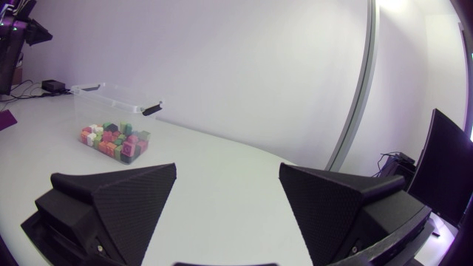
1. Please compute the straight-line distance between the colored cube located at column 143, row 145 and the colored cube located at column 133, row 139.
9.0 centimeters.
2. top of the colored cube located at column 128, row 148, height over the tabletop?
6.4 centimeters.
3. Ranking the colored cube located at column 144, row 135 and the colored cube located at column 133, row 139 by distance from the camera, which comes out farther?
The colored cube located at column 144, row 135.
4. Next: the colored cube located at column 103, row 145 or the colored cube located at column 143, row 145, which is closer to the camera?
The colored cube located at column 103, row 145.
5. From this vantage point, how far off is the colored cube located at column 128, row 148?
39.0 centimeters.
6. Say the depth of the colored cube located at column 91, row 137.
37.9 centimeters.
